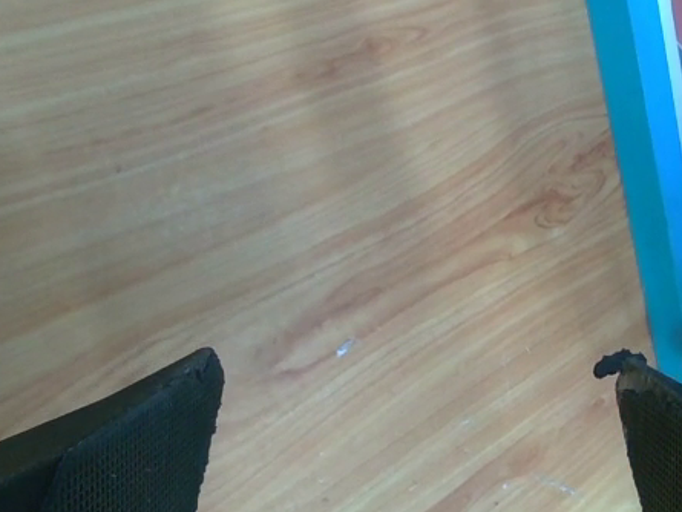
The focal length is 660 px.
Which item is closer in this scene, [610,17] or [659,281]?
[610,17]

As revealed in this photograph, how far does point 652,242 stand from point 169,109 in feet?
0.728

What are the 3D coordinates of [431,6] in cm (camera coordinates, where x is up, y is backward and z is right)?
(8.6, -23.1, 3.2)

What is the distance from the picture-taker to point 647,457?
12.0cm

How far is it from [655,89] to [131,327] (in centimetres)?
23.1

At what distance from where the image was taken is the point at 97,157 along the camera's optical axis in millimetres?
184

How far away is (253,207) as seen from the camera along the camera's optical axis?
0.679 ft

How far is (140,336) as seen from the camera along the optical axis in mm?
194

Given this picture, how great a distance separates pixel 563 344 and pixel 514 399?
0.035m

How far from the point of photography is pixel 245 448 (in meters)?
0.212

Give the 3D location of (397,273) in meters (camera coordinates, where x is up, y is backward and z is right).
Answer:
(-0.006, -0.235, 0.021)

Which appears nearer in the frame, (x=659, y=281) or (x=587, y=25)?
(x=587, y=25)

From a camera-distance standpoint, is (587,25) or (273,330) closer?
(273,330)

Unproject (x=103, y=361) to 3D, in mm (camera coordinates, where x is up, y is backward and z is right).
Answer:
(-29, -190, -65)

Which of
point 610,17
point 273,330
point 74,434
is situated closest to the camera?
point 74,434

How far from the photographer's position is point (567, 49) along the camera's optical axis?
26.6cm

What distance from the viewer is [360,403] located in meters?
0.233

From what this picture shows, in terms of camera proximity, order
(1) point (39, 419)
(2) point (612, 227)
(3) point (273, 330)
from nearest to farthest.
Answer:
1. (1) point (39, 419)
2. (3) point (273, 330)
3. (2) point (612, 227)

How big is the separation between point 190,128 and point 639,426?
14.2 centimetres

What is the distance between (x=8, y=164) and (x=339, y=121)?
0.095m

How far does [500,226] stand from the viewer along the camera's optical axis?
10.13 inches

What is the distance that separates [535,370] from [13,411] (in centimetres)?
19.4

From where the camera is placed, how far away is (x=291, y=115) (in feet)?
0.690
